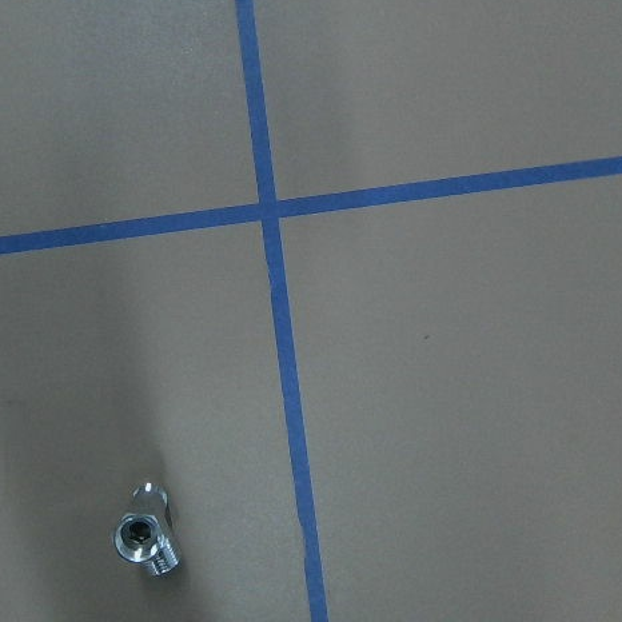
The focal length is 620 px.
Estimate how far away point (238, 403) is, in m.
0.357
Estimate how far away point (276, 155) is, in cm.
35.2
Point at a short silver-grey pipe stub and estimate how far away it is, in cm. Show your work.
Pixel: (146, 542)
Edge pixels: (135, 492), (152, 574)
Size in the image = sqrt((152 - 135)^2 + (574 - 492)^2) = 84 px
Real size: about 4.4 cm
Distance from the camera = focal length * real size / size in the image = 620 * 4.4 / 84 = 32.5 cm
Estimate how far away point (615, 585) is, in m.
0.365
